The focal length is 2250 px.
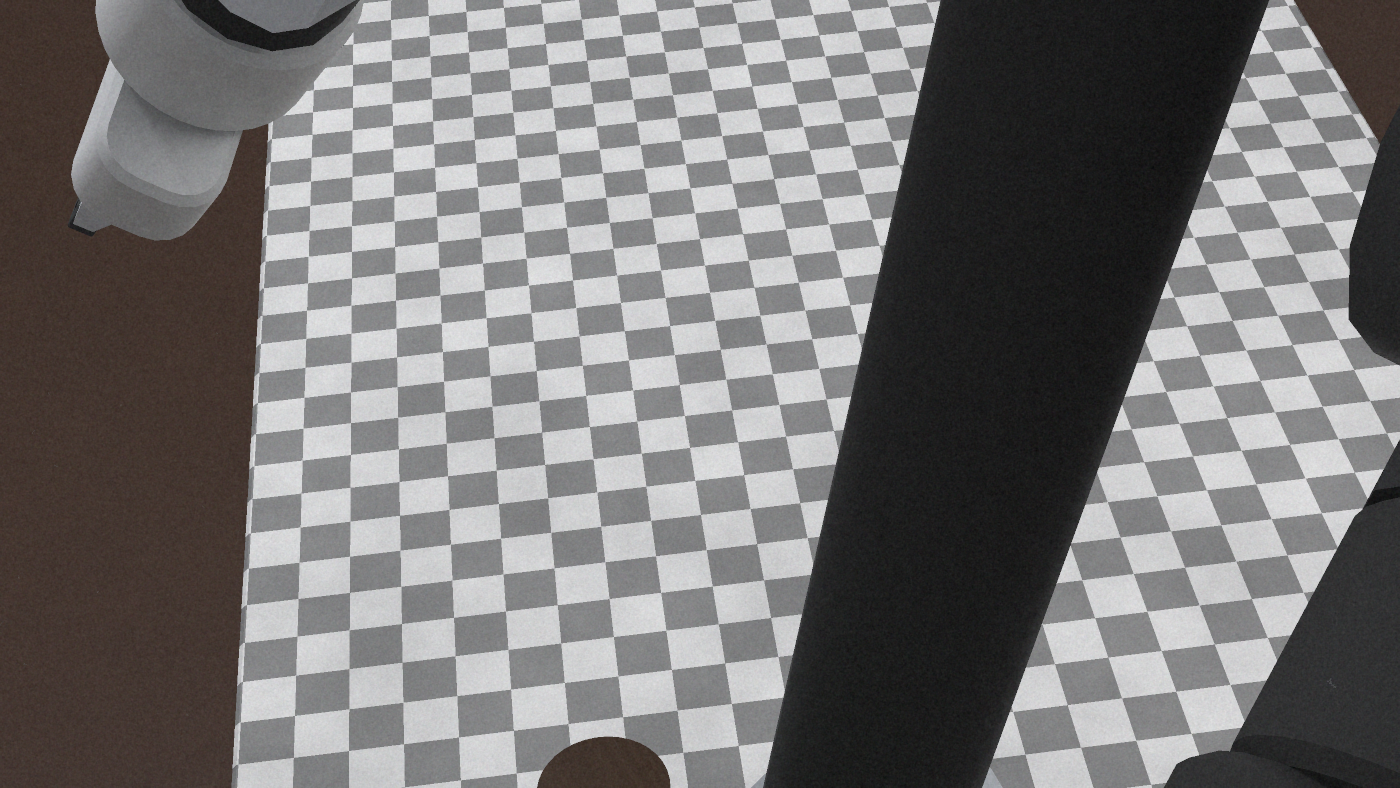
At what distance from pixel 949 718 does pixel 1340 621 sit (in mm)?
261

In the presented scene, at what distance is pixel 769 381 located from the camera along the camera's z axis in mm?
1063

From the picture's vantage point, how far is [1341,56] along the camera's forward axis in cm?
251.1

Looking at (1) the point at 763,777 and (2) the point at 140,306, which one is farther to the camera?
(2) the point at 140,306

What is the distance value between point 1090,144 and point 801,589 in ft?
1.789

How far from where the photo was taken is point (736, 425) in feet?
3.415

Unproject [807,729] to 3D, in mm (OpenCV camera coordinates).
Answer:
(29, 91, 613)

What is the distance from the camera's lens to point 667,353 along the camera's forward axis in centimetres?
108.3

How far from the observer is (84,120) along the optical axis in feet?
8.377

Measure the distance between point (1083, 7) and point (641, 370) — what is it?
67.4cm

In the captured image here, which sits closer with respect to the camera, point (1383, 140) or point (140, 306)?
point (1383, 140)

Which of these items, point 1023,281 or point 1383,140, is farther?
point 1023,281

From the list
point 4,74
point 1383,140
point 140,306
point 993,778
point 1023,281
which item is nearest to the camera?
point 1383,140

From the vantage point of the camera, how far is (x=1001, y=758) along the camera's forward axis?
0.886 metres

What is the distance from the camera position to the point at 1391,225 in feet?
1.187

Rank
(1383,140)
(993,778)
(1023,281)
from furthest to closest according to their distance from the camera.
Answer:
(993,778)
(1023,281)
(1383,140)

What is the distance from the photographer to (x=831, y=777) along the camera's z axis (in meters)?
0.616

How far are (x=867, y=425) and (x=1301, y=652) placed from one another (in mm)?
200

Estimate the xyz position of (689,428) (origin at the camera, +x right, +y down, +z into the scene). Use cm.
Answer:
(-0.5, 1.6, 104.1)

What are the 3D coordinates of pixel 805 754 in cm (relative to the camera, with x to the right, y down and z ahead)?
(2.9, 9.9, 62.1)

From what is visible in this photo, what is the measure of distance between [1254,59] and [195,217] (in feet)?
2.384

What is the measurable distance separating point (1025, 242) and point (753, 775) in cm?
47.0

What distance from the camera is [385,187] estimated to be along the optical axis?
1198mm
